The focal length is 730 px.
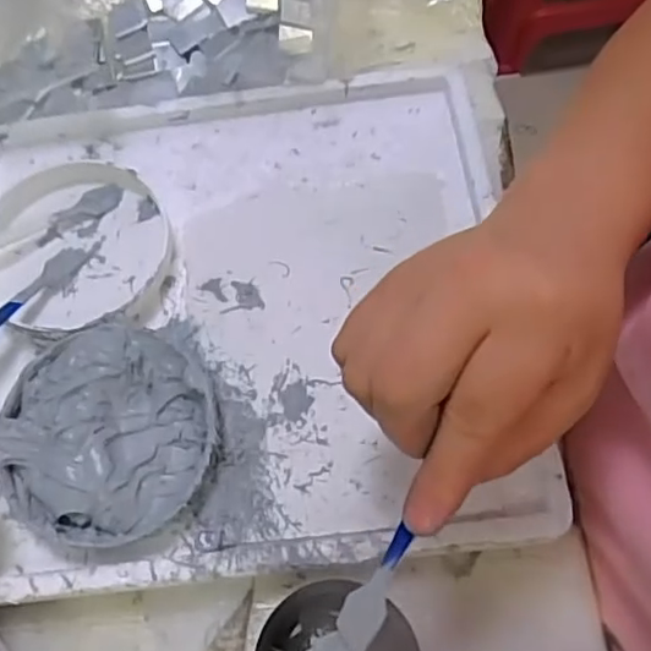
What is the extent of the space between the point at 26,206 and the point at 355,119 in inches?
7.24

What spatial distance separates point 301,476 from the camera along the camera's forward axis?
32.4 cm

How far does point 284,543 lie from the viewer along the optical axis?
0.31 metres

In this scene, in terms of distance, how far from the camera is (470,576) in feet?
1.04

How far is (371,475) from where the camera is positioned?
1.052 ft

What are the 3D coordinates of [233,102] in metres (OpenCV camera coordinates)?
(-0.051, -0.124, 0.402)

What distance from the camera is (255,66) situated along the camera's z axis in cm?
41.6

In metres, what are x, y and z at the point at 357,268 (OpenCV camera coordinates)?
(0.016, -0.029, 0.366)

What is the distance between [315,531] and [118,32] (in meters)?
0.33

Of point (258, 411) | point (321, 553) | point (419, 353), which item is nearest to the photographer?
point (419, 353)

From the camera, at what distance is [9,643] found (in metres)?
0.31

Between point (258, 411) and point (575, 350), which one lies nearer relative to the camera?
point (575, 350)

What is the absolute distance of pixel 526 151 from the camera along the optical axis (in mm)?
1248

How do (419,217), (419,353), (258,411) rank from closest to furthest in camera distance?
1. (419,353)
2. (258,411)
3. (419,217)

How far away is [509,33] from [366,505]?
106.2 cm

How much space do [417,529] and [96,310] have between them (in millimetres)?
205

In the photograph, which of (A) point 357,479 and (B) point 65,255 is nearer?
(A) point 357,479

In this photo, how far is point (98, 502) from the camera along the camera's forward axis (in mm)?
315

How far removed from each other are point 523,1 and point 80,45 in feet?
2.92

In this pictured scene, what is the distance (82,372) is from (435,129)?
22.4 centimetres

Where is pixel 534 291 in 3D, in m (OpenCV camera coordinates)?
(0.064, -0.010, 0.225)

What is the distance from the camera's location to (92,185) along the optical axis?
15.32 inches

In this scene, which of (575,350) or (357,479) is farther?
(357,479)
